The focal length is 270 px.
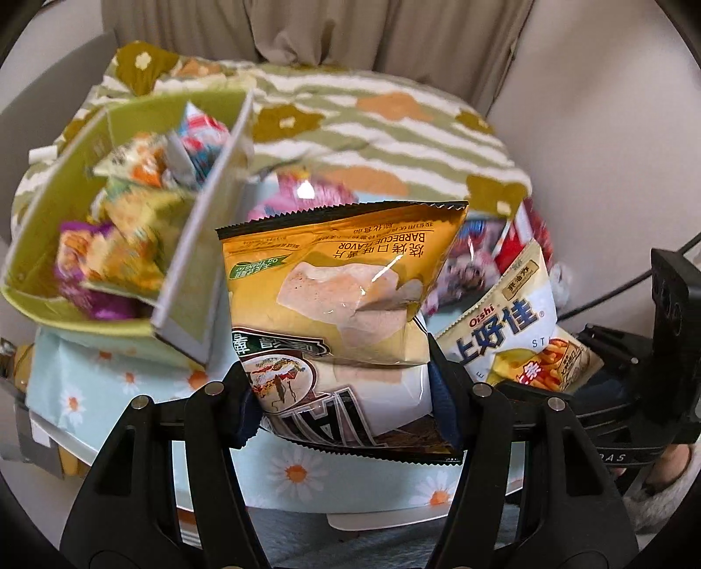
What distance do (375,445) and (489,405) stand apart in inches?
1.93

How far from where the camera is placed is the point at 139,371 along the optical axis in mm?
210

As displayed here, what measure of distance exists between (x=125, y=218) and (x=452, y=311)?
1.131ft

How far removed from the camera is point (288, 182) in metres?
0.279

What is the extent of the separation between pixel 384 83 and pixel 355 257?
110.1cm

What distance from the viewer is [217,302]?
0.802 ft

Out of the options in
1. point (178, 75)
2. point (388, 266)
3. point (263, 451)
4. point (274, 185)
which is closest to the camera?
point (388, 266)

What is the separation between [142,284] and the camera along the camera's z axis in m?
0.172

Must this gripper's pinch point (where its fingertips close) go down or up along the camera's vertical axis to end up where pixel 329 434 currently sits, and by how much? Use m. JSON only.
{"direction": "down", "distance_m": 0.028}

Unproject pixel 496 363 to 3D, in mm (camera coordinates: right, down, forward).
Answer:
(92, 54, 142)

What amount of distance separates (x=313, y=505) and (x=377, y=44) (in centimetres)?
148.8

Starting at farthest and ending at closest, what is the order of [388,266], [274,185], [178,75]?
1. [178,75]
2. [274,185]
3. [388,266]

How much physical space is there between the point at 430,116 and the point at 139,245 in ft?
3.268

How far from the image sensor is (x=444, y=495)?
0.659 feet

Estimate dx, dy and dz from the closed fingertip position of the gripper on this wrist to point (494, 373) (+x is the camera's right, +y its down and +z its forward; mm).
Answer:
(91, 26, 11)

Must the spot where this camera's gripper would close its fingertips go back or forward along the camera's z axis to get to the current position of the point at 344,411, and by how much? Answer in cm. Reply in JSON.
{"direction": "back", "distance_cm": 3.9}

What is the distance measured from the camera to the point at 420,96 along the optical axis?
2.912 ft

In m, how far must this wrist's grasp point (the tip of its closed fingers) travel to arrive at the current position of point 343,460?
0.165

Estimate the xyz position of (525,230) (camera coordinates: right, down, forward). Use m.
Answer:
(0.202, -0.051, 0.257)

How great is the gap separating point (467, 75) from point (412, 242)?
1.446 m

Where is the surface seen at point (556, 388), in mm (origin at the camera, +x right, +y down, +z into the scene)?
(133, 72, 122)

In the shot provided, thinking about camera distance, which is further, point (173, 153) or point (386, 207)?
point (173, 153)

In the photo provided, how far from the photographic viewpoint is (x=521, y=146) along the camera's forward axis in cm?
89.9

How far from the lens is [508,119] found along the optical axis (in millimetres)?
948

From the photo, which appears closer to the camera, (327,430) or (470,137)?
(327,430)

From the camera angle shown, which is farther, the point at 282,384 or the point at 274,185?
the point at 274,185

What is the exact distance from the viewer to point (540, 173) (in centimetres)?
80.8
